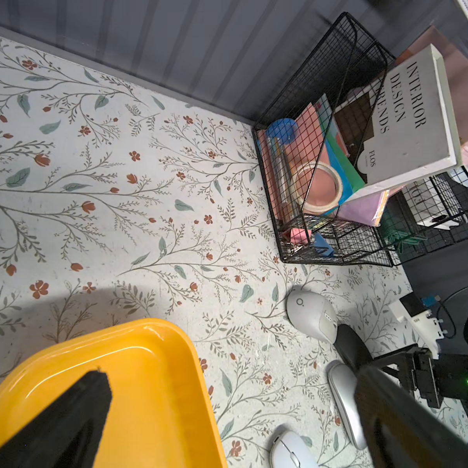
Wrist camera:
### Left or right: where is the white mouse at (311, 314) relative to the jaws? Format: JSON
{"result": "right"}

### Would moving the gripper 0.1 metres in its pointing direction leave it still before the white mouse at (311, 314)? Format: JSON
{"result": true}

